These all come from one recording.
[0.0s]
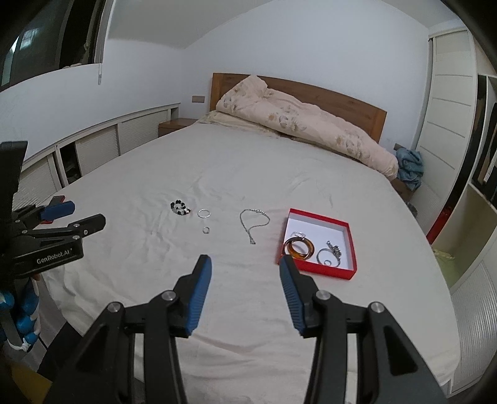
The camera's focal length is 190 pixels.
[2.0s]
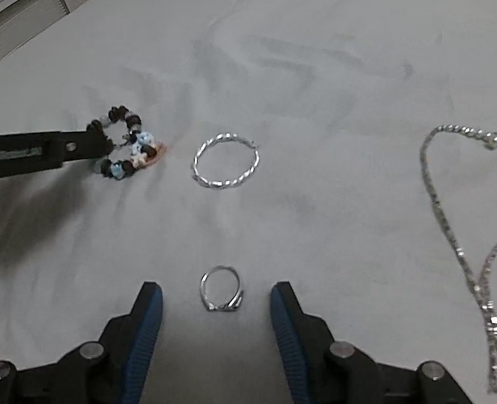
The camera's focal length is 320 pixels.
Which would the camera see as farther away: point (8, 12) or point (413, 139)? point (8, 12)
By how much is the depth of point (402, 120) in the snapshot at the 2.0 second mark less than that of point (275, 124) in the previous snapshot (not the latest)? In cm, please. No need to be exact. 123 centimetres
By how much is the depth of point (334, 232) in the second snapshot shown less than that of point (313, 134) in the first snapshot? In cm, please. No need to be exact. 120 centimetres
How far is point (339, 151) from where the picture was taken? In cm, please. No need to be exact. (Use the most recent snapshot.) 17 centimetres
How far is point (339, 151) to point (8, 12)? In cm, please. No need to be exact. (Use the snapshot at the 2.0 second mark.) 140 centimetres
